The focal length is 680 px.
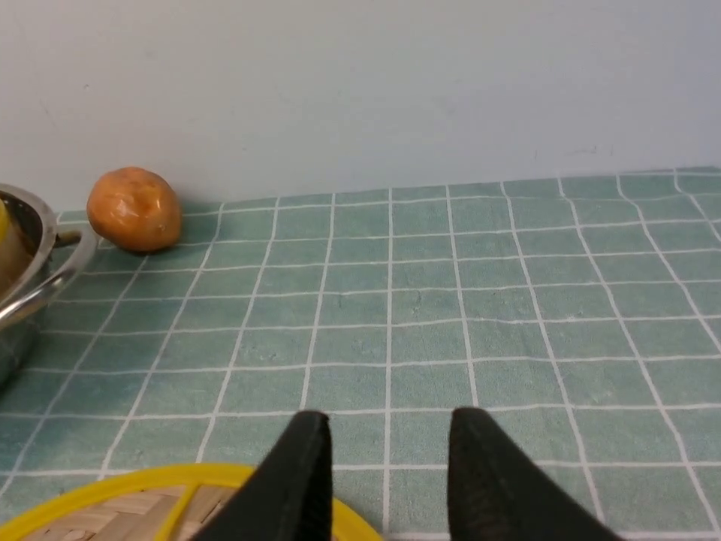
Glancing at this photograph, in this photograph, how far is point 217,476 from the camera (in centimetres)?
31.3

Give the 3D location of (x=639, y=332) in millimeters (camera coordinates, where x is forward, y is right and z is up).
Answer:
(374, 153, -34)

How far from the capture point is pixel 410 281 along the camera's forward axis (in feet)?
1.49

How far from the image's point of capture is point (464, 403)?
0.35m

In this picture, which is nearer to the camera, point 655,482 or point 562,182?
point 655,482

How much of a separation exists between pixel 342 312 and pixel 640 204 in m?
0.23

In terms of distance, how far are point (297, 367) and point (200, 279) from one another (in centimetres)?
14.1

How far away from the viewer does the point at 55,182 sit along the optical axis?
60.0 centimetres

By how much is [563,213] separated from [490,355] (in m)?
0.17

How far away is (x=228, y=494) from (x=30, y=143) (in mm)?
410

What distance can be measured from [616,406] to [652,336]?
0.06 m

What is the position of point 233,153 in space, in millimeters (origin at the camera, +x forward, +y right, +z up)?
(568, -106, 97)

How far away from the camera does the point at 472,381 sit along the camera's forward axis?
14.16 inches

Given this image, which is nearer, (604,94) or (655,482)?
(655,482)

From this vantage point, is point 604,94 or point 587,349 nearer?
point 587,349

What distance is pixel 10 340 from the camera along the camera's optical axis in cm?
38.5

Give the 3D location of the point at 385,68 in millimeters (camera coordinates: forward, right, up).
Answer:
(514, 19, 151)

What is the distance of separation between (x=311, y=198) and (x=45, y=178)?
232mm

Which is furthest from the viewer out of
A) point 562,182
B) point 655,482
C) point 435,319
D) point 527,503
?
point 562,182

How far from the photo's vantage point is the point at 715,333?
0.36 m

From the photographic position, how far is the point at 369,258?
48.9cm

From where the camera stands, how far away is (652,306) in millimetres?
391

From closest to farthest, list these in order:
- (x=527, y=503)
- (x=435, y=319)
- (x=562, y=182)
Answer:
(x=527, y=503)
(x=435, y=319)
(x=562, y=182)
